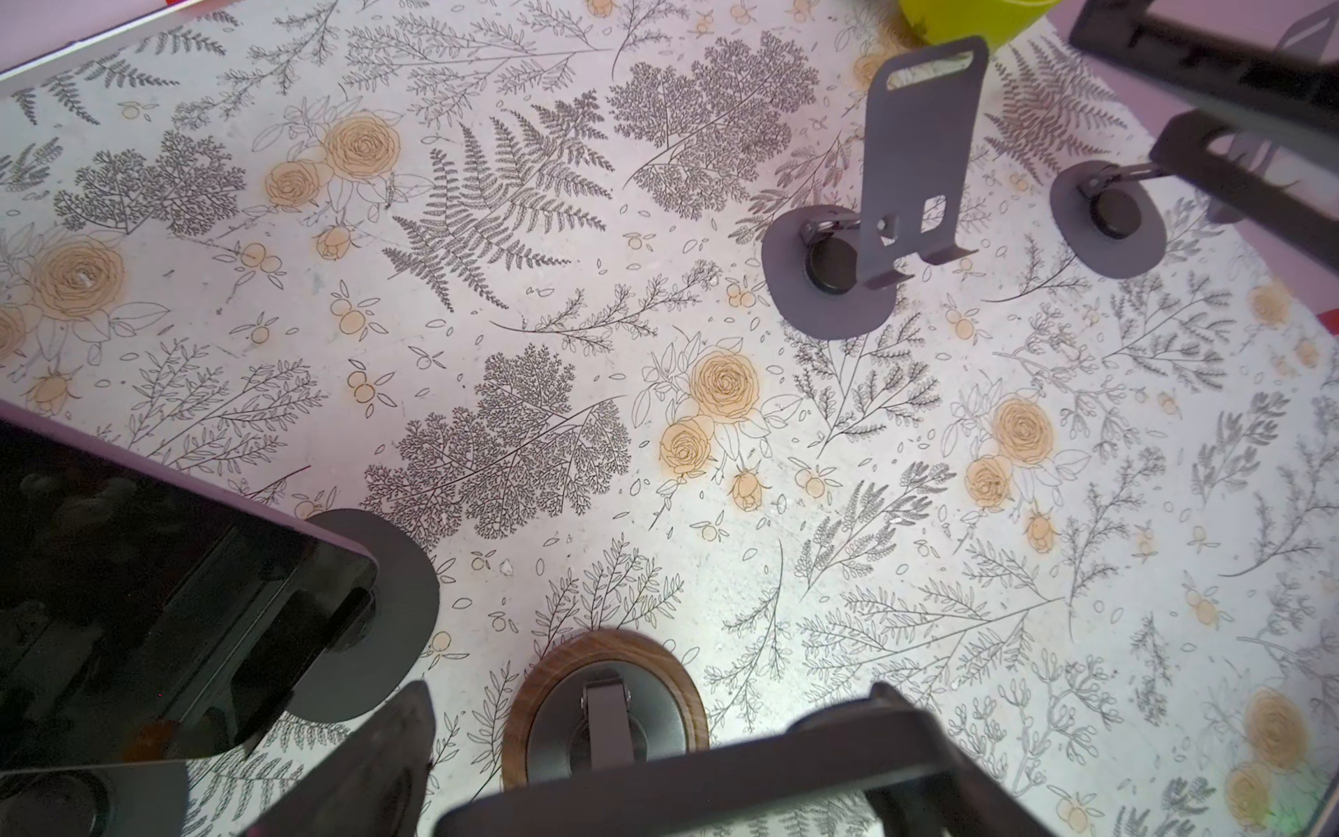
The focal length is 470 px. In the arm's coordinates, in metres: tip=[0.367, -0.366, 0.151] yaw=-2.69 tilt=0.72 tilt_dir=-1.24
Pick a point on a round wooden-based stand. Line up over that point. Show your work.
Round wooden-based stand: pixel (634, 655)
Going straight down, the gripper lands at: (647, 710)
Error right in the image ≈ 0.009 m, ignoring height (the point only appears left of the landing spot because of the viewpoint)
Error up in the image ≈ -0.011 m, ignoring height (the point only appears above the landing spot because of the viewpoint)
Image right, in the arm's axes = (cos(yaw), sin(yaw)) = (cos(-2.69), sin(-2.69)) = (-0.900, -0.436)
Image up, in the arm's axes = (-sin(yaw), cos(yaw)) = (0.436, -0.900)
Move = error right × image right + error up × image up = 0.009 × (-0.900, -0.436) + (-0.011) × (0.436, -0.900) = (-0.013, 0.006) m
Target = tip + move = (0.367, -0.366) + (-0.013, 0.006) = (0.354, -0.360) m
Distance to move = √((-0.013)² + 0.006²) = 0.014 m
Lined up already (within 0.02 m)? 0.014 < 0.02, so yes
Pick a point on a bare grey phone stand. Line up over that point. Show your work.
Bare grey phone stand: pixel (834, 251)
Going straight down, the gripper lands at: (647, 710)
Error right in the image ≈ 0.128 m
Error up in the image ≈ 0.197 m
Image right, in the arm's axes = (cos(yaw), sin(yaw)) = (cos(-2.69), sin(-2.69)) = (-0.900, -0.436)
Image up, in the arm's axes = (-sin(yaw), cos(yaw)) = (0.436, -0.900)
Move = error right × image right + error up × image up = 0.128 × (-0.900, -0.436) + 0.197 × (0.436, -0.900) = (-0.029, -0.233) m
Target = tip + move = (0.367, -0.366) + (-0.029, -0.233) = (0.338, -0.599) m
Distance to move = √((-0.029)² + (-0.233)²) = 0.235 m
Lined up already (within 0.02 m)? 0.235 ≥ 0.02, so no
